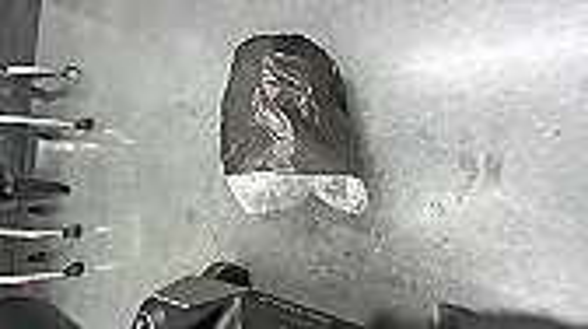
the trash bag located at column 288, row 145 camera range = 55.4 centimeters.
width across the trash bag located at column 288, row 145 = 24.7 centimeters.
